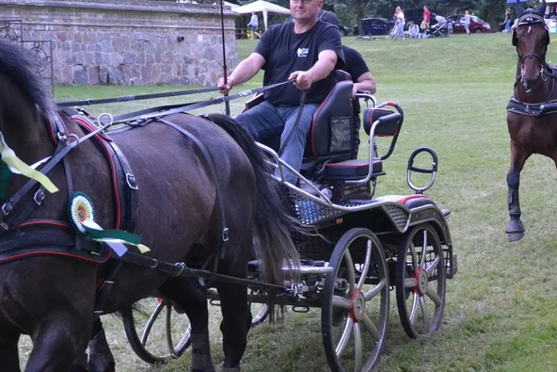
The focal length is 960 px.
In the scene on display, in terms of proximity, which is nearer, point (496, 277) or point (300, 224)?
point (300, 224)

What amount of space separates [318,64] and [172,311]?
2585 millimetres

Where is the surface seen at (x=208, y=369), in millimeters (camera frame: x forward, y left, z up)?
(5541, 400, -1052)

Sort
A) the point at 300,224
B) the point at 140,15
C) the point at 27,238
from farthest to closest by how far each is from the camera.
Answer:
1. the point at 140,15
2. the point at 300,224
3. the point at 27,238

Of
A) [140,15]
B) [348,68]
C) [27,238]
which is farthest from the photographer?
[140,15]

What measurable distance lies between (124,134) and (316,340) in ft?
8.21

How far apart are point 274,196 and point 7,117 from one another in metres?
2.04

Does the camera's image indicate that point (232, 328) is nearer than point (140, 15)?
Yes

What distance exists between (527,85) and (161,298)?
4.87 metres

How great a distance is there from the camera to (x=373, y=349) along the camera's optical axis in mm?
6133

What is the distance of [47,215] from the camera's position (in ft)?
12.2

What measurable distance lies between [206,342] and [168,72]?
25.1 metres

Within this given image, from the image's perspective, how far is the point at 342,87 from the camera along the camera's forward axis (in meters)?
6.01

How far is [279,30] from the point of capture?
21.4 feet

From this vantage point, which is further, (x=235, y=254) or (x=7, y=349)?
(x=235, y=254)

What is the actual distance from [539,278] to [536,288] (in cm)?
33

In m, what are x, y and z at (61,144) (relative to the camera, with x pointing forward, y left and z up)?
(3.91, 0.87, 0.17)

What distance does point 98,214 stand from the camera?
3.95 metres

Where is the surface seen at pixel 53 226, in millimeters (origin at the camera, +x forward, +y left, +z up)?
(3715, 857, -154)

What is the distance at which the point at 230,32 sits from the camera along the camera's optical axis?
29.9m

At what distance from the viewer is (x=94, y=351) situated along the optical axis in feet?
18.8

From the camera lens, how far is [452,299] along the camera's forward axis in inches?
296

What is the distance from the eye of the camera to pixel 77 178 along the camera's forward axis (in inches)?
154
